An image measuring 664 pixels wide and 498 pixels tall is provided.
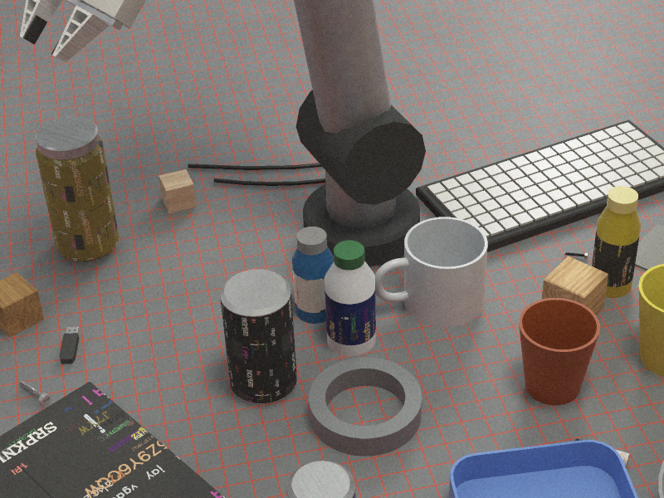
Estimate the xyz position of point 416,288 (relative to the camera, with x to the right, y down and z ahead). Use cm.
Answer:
(8.6, 4.0, 130.0)

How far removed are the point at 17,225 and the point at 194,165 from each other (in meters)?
0.222

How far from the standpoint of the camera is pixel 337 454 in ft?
3.883

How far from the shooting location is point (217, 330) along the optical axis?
132.1cm

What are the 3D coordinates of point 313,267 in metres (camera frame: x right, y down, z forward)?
(-0.019, 0.019, 1.280)

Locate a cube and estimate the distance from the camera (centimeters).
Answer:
[178, 191], 146.6 centimeters

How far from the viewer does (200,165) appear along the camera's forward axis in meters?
1.546

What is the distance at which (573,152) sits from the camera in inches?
59.93

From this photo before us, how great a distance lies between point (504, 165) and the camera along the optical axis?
1.505 metres

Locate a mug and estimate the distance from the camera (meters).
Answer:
(441,285), 1.280 meters

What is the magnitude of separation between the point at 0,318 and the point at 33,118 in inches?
16.27

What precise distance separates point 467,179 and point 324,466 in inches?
22.60

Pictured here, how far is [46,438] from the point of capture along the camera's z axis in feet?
3.876

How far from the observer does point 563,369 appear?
1.183 meters

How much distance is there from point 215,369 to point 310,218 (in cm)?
22.3

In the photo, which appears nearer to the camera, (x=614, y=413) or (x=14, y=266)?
(x=614, y=413)

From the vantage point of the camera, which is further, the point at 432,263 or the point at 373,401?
the point at 432,263

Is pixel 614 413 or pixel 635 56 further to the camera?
pixel 635 56

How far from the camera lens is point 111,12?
1097 millimetres
